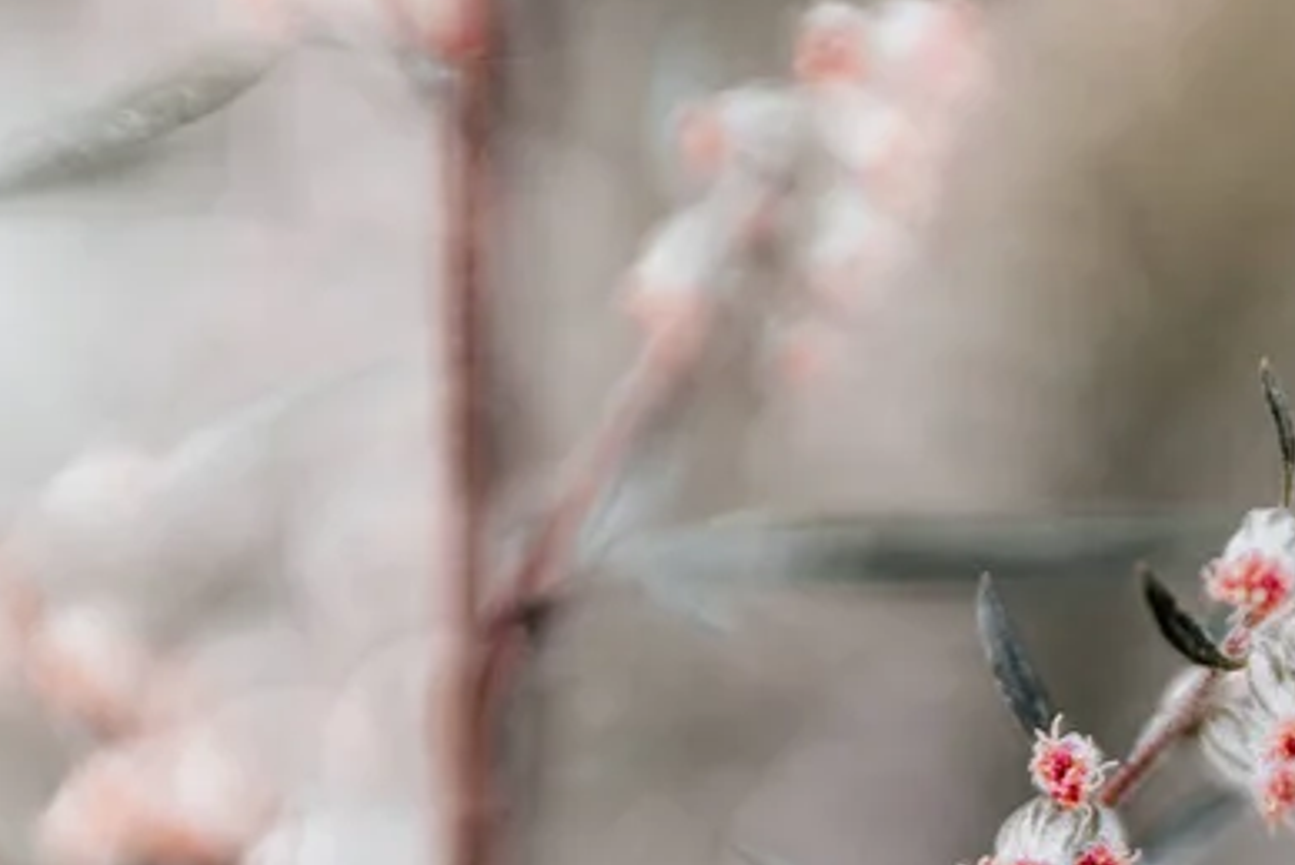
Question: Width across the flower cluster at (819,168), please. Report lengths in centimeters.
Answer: 1.0 centimeters

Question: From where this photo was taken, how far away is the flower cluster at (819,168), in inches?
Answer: 5.7 inches

